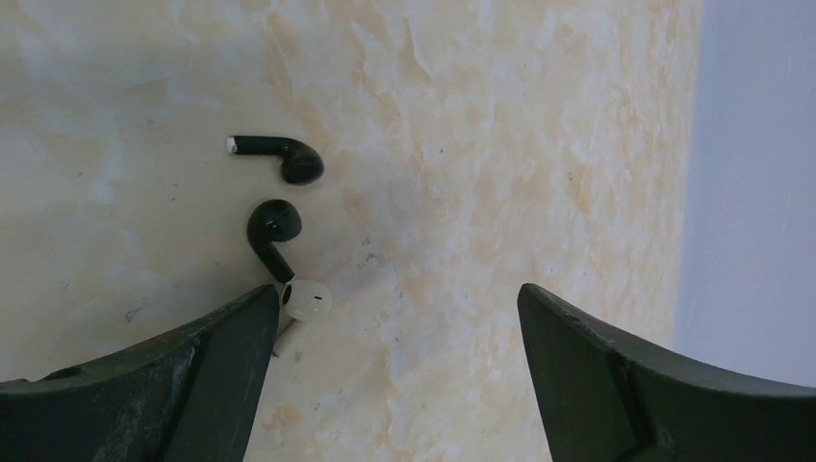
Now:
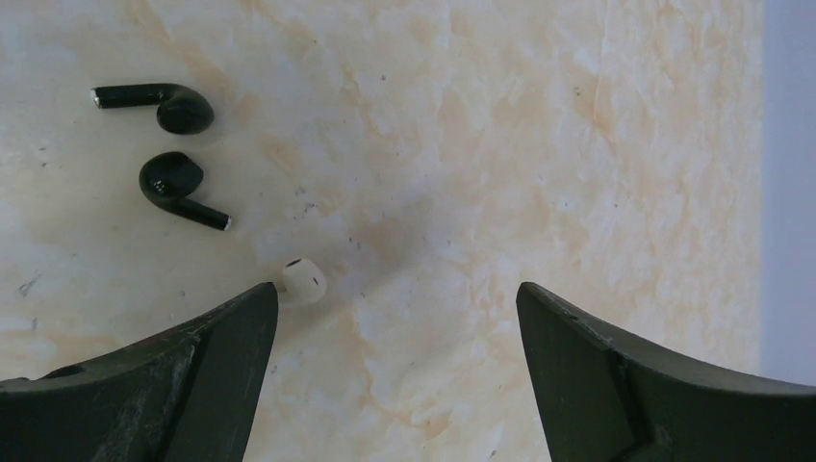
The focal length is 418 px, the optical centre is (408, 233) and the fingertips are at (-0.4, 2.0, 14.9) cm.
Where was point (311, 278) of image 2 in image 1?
[362, 322]
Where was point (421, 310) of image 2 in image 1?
[437, 356]
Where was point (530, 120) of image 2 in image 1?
[536, 197]
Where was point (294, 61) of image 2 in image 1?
[381, 128]
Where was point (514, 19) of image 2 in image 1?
[536, 113]
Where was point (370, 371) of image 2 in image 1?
[391, 411]
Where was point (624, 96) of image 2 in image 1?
[600, 184]
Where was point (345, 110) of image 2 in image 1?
[411, 174]
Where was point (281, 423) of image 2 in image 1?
[313, 458]
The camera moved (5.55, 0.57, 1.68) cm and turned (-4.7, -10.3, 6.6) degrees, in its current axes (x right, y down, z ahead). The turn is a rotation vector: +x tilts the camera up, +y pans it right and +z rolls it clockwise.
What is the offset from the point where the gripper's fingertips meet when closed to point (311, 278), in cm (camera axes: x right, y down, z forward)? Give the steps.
In image 1: (362, 322)
Lens distortion: small
Without the rotation = (362, 322) rotated by (4.7, 10.3, -6.6) degrees = (446, 287)
Parallax in x = 446 − 311 = 135 px
Pixels from centre = 446 − 408 = 38 px
Depth = (focal length × move right − pixels from centre × move ahead) / parallax = (418 × 5.55 − 38 × 1.68) / 135 = (2319.9 − 63.84) / 135 = 2256.06 / 135 = 16.7 cm
Right of the camera = (x − centre x) × depth / focal length = (311 − 408) × 16.7 / 418 = -3.9 cm
Down from the camera = (y − centre y) × depth / focal length = (278 − 233) × 16.7 / 418 = 1.8 cm
From the fingertips = (right, down, depth) − fingertips = (-3.9, 1.8, 16.7) − (-0.4, 2.0, 14.9) = (-3.5, -0.2, 1.8) cm
Between the fingers? maybe
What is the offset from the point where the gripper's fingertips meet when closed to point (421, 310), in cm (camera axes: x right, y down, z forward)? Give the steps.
In image 1: (437, 356)
Lens distortion: small
Without the rotation = (437, 356) rotated by (4.7, 10.3, -6.6) degrees = (525, 314)
Parallax in x = 525 − 421 = 104 px
Pixels from centre = 525 − 408 = 117 px
Depth = (focal length × move right − pixels from centre × move ahead) / parallax = (418 × 5.55 − 117 × 1.68) / 104 = (2319.9 − 196.56) / 104 = 2123.34 / 104 = 20.4 cm
Right of the camera = (x − centre x) × depth / focal length = (421 − 408) × 20.4 / 418 = 0.6 cm
Down from the camera = (y − centre y) × depth / focal length = (310 − 233) × 20.4 / 418 = 3.8 cm
From the fingertips = (right, down, depth) − fingertips = (0.6, 3.8, 20.4) − (-0.4, 2.0, 14.9) = (1.0, 1.8, 5.5) cm
Between the fingers? no
